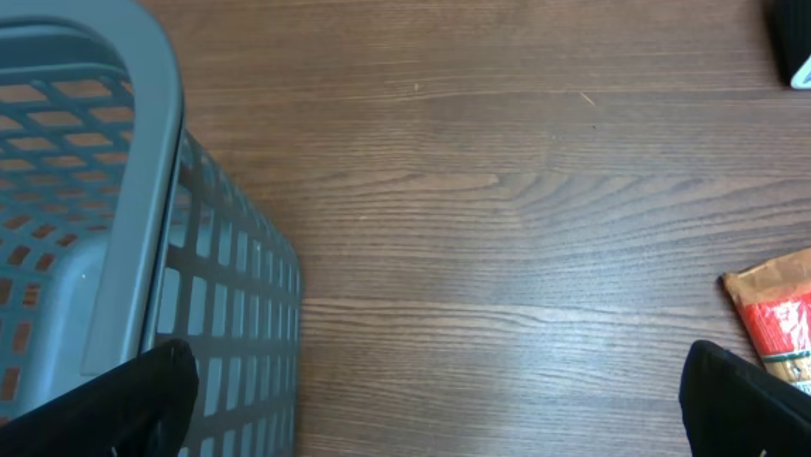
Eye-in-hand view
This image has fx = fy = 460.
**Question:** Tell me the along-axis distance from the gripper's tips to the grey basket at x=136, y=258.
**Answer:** Still 2.2 inches.

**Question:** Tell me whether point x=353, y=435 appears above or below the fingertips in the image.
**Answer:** Point x=353, y=435 appears below the fingertips in the image.

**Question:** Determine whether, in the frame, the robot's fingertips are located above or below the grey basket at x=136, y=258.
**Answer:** In the frame, the robot's fingertips are below the grey basket at x=136, y=258.

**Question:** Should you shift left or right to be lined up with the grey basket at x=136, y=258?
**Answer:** It's left for the grey basket at x=136, y=258.

